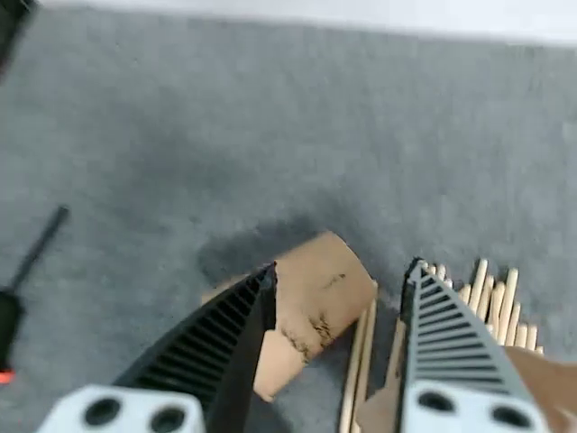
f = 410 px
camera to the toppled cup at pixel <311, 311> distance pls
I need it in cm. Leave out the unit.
22.7
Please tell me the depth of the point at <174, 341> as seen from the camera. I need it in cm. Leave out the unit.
9.6
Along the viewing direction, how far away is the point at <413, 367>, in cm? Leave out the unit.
8.3
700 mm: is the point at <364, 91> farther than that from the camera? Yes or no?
no
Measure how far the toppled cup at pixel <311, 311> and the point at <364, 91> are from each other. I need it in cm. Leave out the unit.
19.2
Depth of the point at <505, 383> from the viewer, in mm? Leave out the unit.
76
